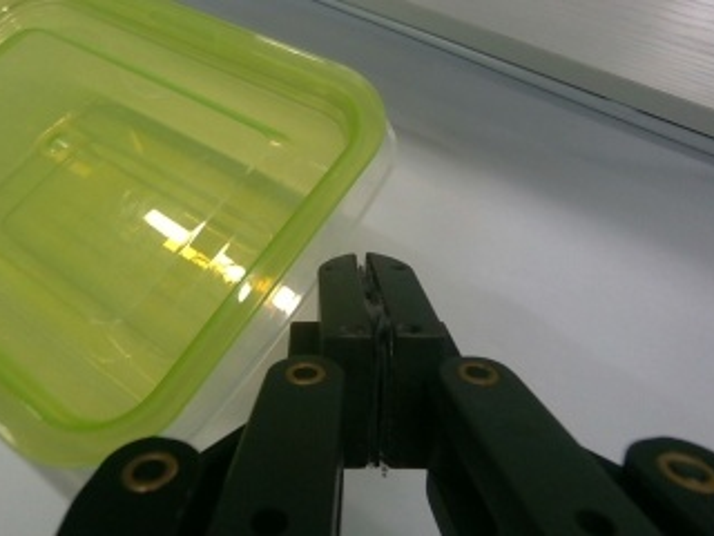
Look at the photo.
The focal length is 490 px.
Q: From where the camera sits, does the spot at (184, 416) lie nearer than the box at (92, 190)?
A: Yes.
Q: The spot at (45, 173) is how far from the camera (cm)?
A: I'd say 18.1 centimeters.
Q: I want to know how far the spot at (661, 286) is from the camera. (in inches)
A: About 5.9 inches from the camera.
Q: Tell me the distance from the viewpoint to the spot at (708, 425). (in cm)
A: Somewhere near 13.3 centimeters.
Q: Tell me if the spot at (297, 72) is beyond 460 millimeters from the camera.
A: No.
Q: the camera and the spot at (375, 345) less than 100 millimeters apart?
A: Yes.
